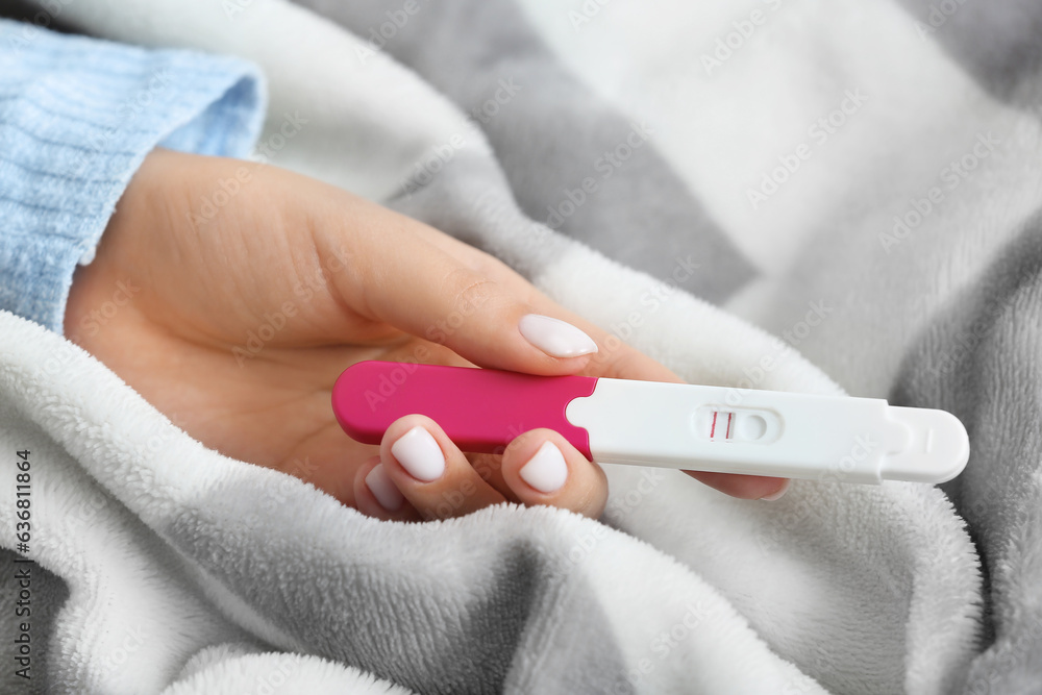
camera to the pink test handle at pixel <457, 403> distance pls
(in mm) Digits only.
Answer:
243
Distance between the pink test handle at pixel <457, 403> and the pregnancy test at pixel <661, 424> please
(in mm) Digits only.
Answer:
42
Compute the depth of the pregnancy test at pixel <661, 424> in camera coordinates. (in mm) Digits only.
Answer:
230
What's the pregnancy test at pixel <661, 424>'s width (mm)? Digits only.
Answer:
15
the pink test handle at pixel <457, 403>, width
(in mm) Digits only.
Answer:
16
